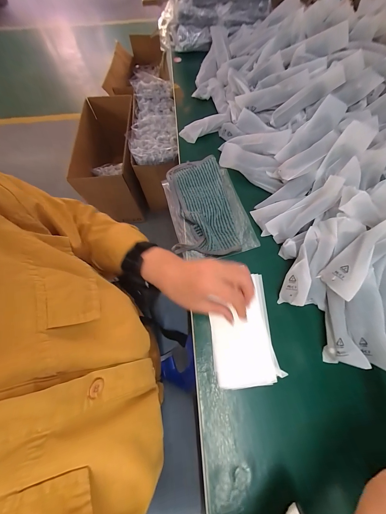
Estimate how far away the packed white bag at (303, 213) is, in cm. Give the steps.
Endpoints: (269, 234), (344, 179)
True size ≈ 16.9 cm
Size in pixels = √((344 − 269)² + (234 − 179)²) = 93 px
Focal length ≈ 220 px
Distance from the camera = focal length × true size ÷ size in pixels = 220 × 16.9 ÷ 93 = 40.0 cm
